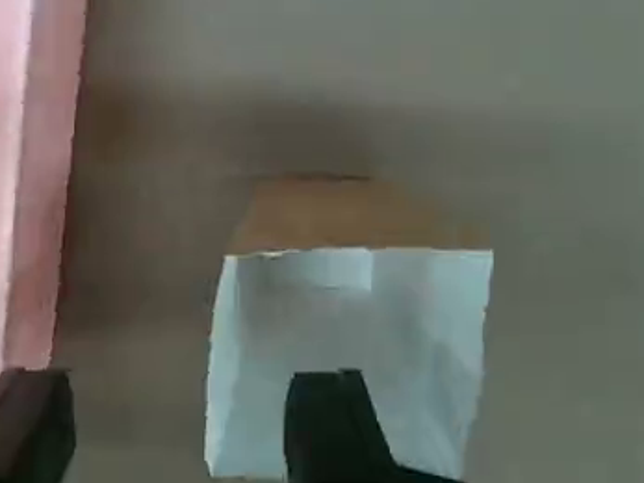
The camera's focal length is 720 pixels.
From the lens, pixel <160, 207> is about 30.1 cm away.
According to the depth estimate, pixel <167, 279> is 31.2 cm from the camera.
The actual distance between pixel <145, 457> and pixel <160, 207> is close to 12.3 cm.
